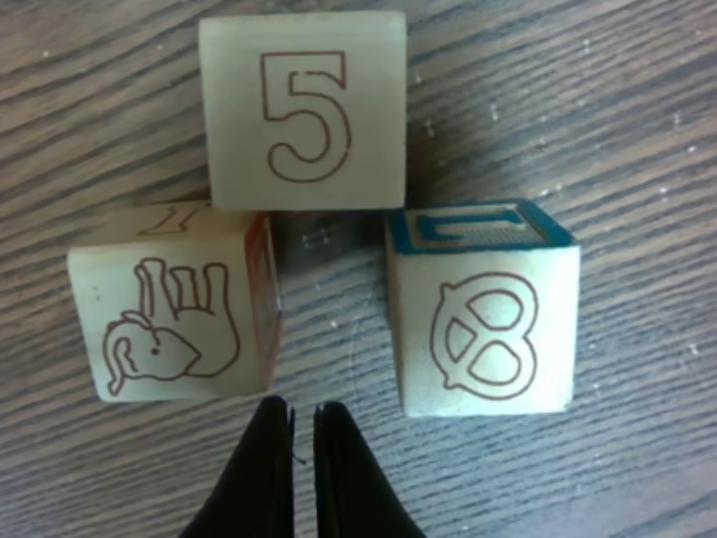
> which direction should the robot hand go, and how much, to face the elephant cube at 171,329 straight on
To center the elephant cube at 171,329 on the tool axis, the gripper moves 1.0in left and 0.6in up.
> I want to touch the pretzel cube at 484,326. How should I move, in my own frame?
The move that takes the tool tip to the pretzel cube at 484,326, in its own frame, is 1.1in right, 0.7in up and 0.2in forward.
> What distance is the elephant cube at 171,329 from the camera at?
The estimated depth of the elephant cube at 171,329 from the camera is 3.8in.
